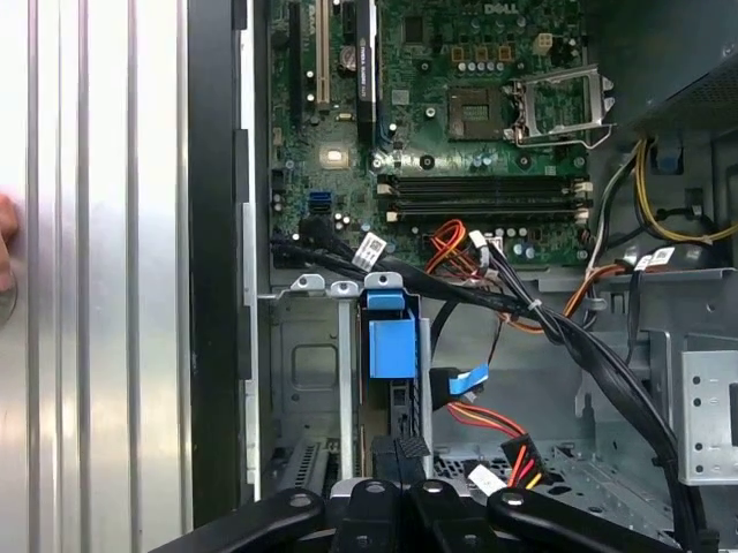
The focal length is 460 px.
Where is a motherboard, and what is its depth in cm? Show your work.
Pixel: (413, 123)
Endpoints: (272, 134), (584, 134)
Apparent size = 584 - 272 = 312 px
Actual size ≈ 23.3 cm
Distance from the camera = focal length * actual size / apparent size = 460 * 23.3 / 312 = 34.4 cm
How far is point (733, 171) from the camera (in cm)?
34.9
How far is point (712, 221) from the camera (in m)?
0.358
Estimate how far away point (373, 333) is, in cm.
20.6
